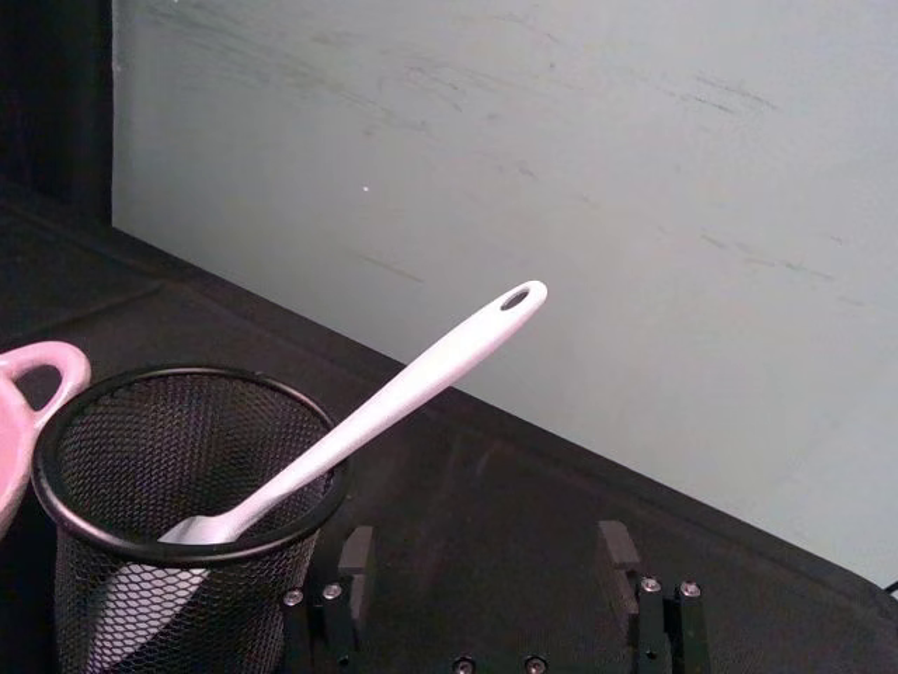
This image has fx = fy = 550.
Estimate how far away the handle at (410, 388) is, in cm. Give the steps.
True span ≈ 12.9 cm
Edges: (236, 524), (543, 285)
Span in pixels = √((543 - 236)² + (524 - 285)²) = 389 px
Depth = focal length · true span / span in pixels = 550 · 12.9 / 389 = 18.2 cm
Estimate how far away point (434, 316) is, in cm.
77.1
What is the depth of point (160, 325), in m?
0.389
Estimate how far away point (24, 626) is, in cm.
21.1
